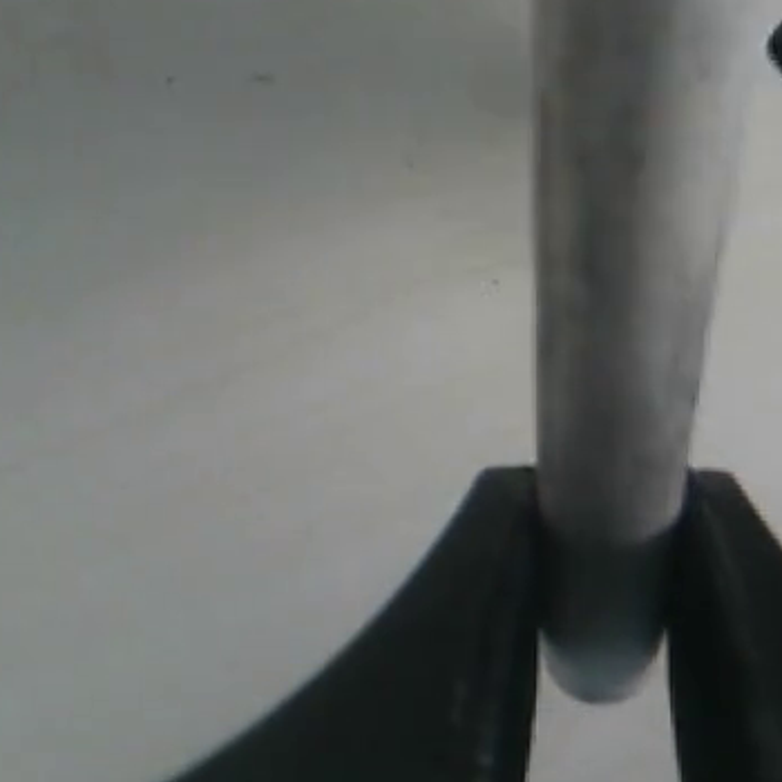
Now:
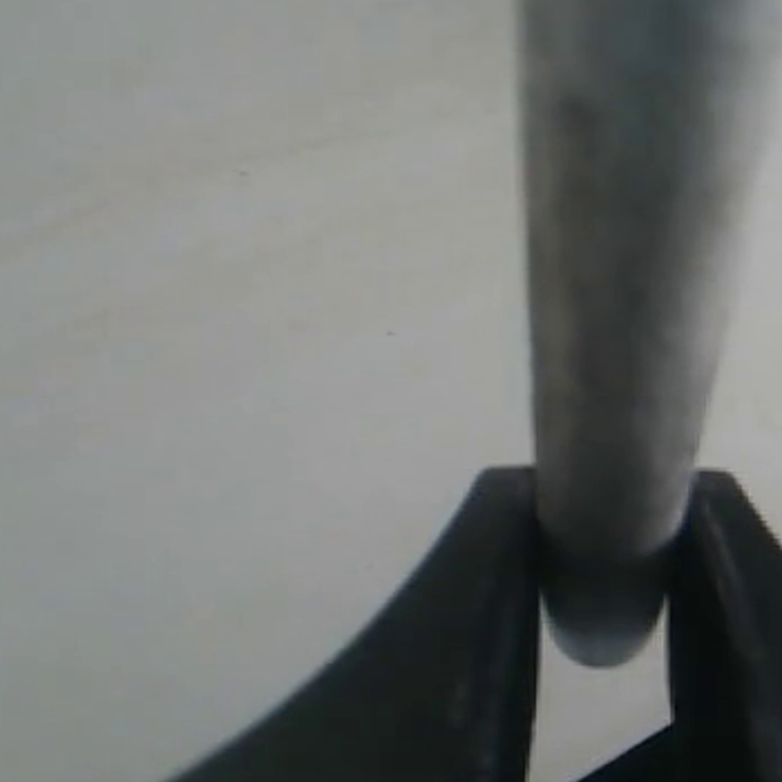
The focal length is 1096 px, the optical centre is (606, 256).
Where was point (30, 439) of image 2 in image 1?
[279, 540]
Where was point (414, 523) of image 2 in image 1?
hidden
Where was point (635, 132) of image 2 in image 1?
moved
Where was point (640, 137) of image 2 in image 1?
moved
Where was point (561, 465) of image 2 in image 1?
on the gripper
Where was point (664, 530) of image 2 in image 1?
on the gripper
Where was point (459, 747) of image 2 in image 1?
on the gripper
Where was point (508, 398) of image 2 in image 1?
hidden
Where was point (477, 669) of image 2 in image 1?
on the gripper
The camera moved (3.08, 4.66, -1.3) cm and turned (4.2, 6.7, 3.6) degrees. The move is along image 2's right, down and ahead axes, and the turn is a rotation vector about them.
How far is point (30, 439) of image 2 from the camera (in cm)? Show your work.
In image 1: (279, 540)
Lens distortion: small
With the camera's turn undone = (279, 540) rotated by (-4.2, -6.7, -3.6) degrees = (147, 668)
Shift in y = 668 - 439 = 229 px
Pixels from centre = 668 - 256 = 412 px
Depth = (focal length × move down - pixels from centre × move ahead) / shift = (1096 × 4.66 - 412 × (-1.3)) / 229 = (5107.36 - (-535.6)) / 229 = 5642.96 / 229 = 24.6 cm
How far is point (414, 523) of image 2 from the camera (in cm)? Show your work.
In image 1: hidden, so can't triangulate
Depth by eye ≈ 28.6 cm
